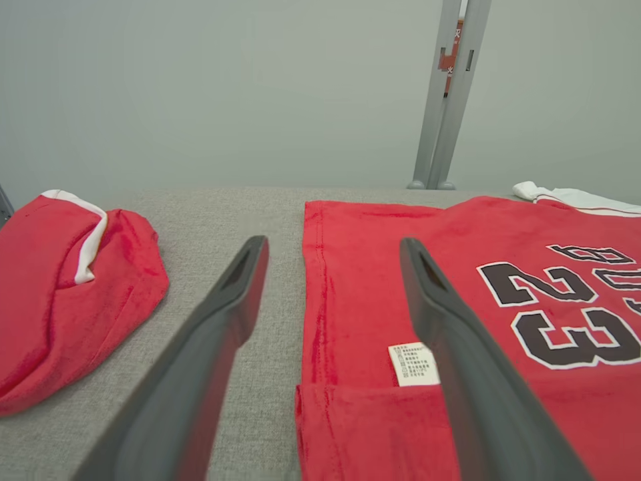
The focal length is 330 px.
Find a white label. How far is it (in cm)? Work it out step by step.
Pixel: (410, 363)
Opposite edges: (408, 343), (419, 385)
Size in pixels = sqrt((419 - 408)**2 + (385 - 343)**2) = 43 px
Real size ~ 2.6 cm
Depth = focal length * real size / size in pixels = 330 * 2.6 / 43 = 20.0 cm
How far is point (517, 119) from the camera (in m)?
0.641
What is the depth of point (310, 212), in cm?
33.2
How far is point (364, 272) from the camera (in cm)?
26.2
